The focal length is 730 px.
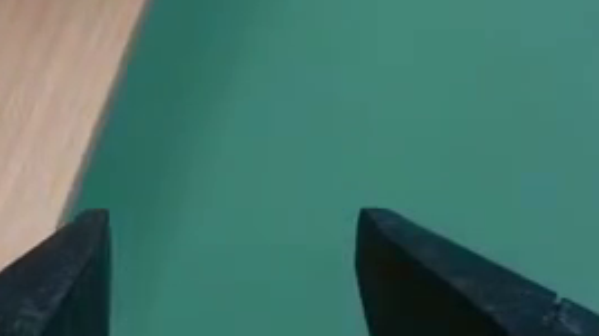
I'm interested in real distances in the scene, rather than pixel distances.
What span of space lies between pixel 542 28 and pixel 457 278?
0.325 m

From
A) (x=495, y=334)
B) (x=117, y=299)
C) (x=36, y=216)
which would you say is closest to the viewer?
(x=495, y=334)

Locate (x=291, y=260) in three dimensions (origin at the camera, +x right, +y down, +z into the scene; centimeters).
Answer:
(-0.5, 4.3, 34.9)

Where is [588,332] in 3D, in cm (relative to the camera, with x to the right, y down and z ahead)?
(2.6, 1.5, 7.5)

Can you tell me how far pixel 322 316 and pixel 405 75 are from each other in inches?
4.88

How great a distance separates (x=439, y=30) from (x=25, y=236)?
250 millimetres

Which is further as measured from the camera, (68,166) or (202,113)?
(202,113)

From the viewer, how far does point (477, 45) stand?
1.239ft

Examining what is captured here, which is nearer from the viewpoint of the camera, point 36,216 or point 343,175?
point 36,216

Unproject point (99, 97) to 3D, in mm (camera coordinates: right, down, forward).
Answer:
(-57, -20, 198)

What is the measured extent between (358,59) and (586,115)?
4.45 inches

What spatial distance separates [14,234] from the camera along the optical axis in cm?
19.2

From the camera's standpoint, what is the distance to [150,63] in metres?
0.354

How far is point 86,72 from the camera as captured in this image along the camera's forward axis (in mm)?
199

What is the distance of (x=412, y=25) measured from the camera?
1.230ft

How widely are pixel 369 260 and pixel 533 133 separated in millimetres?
290

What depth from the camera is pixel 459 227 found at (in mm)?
362

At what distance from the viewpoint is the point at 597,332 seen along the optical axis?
75mm

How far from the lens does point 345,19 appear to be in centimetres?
37.1

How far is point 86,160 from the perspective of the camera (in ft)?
0.652

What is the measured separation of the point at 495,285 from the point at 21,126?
15.1cm

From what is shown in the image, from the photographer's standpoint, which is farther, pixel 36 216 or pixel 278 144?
pixel 278 144

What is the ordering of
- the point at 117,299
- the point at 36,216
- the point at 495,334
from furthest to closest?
the point at 117,299 > the point at 36,216 > the point at 495,334
